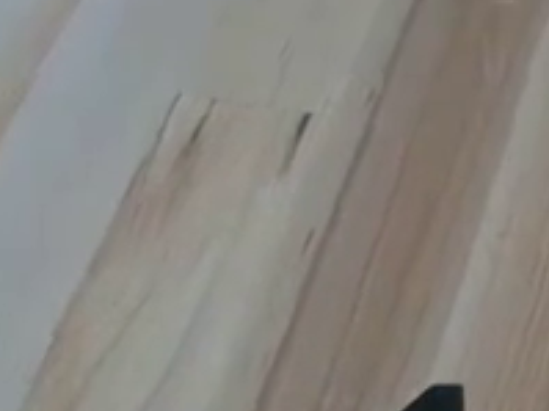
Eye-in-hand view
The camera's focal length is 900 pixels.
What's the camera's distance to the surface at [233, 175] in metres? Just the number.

0.218

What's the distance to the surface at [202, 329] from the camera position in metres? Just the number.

0.200

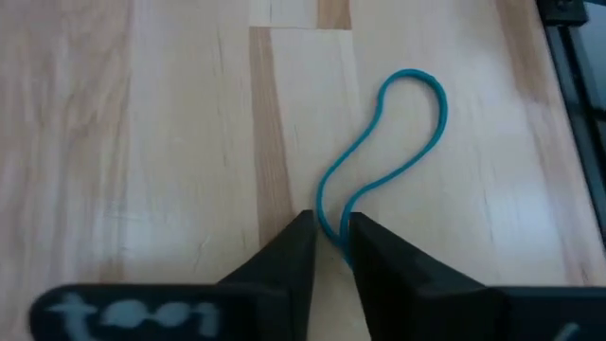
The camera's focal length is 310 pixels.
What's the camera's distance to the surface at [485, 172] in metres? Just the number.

0.106

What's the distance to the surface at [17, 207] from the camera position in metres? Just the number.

0.081

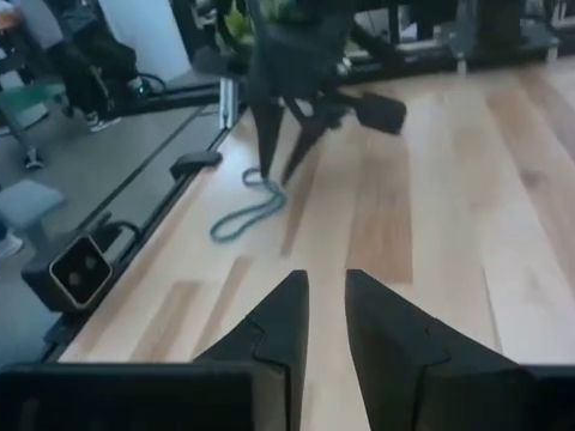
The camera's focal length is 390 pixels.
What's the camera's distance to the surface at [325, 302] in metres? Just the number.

0.254

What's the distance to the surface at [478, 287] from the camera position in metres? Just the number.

0.237

